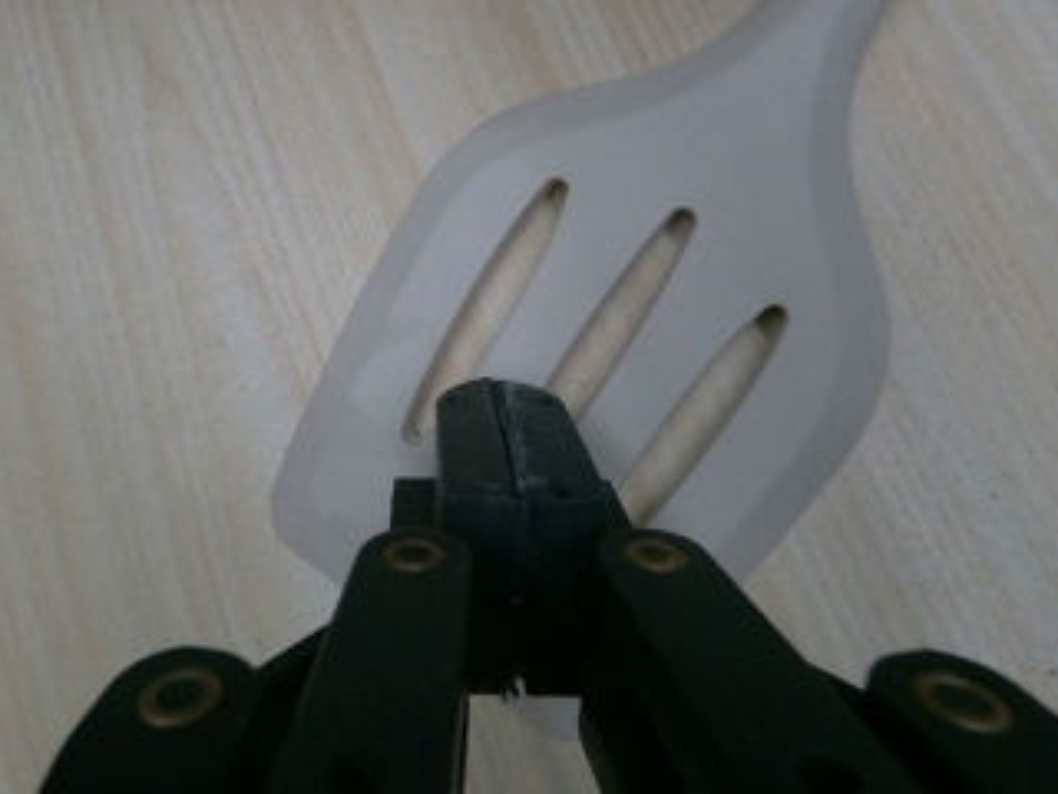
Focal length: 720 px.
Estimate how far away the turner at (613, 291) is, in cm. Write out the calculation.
Physical size ≈ 8.2 cm
Edges: (362, 291), (881, 291)
Size in the image = 881 - 362 = 519 px
Depth = focal length · physical size / size in the image = 720 · 8.2 / 519 = 11.4 cm
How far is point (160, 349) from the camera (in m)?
0.127
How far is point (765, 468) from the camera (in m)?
0.109
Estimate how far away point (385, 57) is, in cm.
12.7
